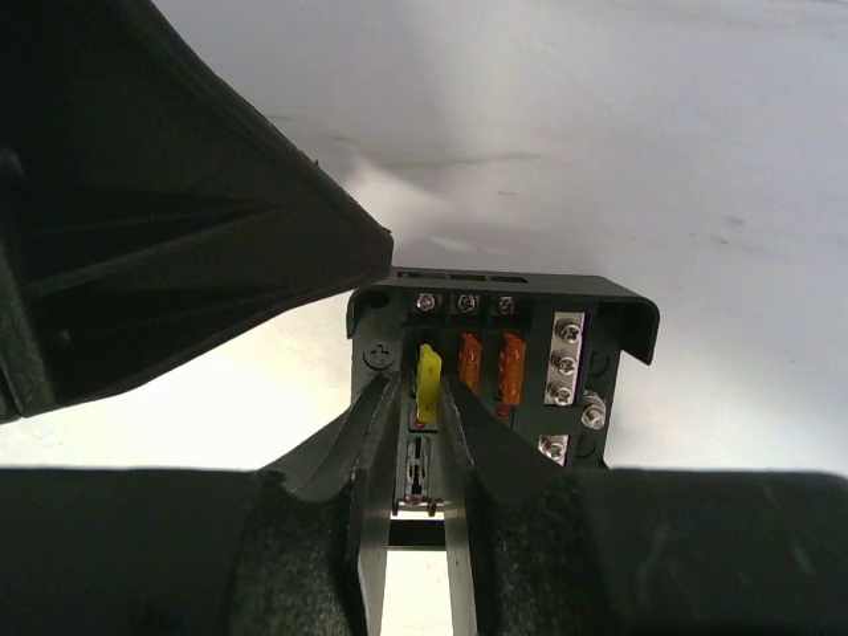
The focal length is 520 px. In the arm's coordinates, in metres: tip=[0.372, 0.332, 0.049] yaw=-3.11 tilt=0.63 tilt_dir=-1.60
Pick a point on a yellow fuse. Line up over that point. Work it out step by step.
Yellow fuse: at (429, 369)
Where the gripper would land: (408, 384)
Offset right in the image ≈ 0.006 m
Offset up in the image ≈ 0.005 m
Image right, in the arm's axes = (cos(yaw), sin(yaw)) = (cos(-3.11), sin(-3.11)) = (-1.000, -0.032)
Image up, in the arm's axes = (-sin(yaw), cos(yaw)) = (0.032, -1.000)
Move = offset right × image right + offset up × image up = 0.006 × (-1.000, -0.032) + 0.005 × (0.032, -1.000) = (-0.006, -0.005) m
New position = tip + move = (0.372, 0.332) + (-0.006, -0.005) = (0.366, 0.327) m
Distance to move = √((-0.006)² + (-0.005)²) = 0.008 m
Lined up before the move (within 0.02 m)? 0.008 < 0.02, so yes
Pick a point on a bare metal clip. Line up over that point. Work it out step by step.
Bare metal clip: at (418, 471)
Where the gripper would land: (408, 384)
Offset right in the image ≈ 0.002 m
Offset up in the image ≈ -0.032 m
Image right, in the arm's axes = (cos(yaw), sin(yaw)) = (cos(-3.11), sin(-3.11)) = (-1.000, -0.032)
Image up, in the arm's axes = (-sin(yaw), cos(yaw)) = (0.032, -1.000)
Move = offset right × image right + offset up × image up = 0.002 × (-1.000, -0.032) + (-0.032) × (0.032, -1.000) = (-0.003, 0.032) m
New position = tip + move = (0.372, 0.332) + (-0.003, 0.032) = (0.369, 0.364) m
Distance to move = √((-0.003)² + 0.032²) = 0.032 m
Lined up before the move (within 0.02 m)? 0.032 ≥ 0.02, so no
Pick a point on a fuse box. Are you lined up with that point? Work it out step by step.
Fuse box: at (590, 298)
Where the gripper would land: (408, 384)
Offset right in the image ≈ 0.051 m
Offset up in the image ≈ 0.023 m
Image right, in the arm's axes = (cos(yaw), sin(yaw)) = (cos(-3.11), sin(-3.11)) = (-1.000, -0.032)
Image up, in the arm's axes = (-sin(yaw), cos(yaw)) = (0.032, -1.000)
Move = offset right × image right + offset up × image up = 0.051 × (-1.000, -0.032) + 0.023 × (0.032, -1.000) = (-0.050, -0.025) m
New position = tip + move = (0.372, 0.332) + (-0.050, -0.025) = (0.322, 0.307) m
Distance to move = √((-0.050)² + (-0.025)²) = 0.056 m
Lined up (within 0.02 m)? 0.056 ≥ 0.02, so no
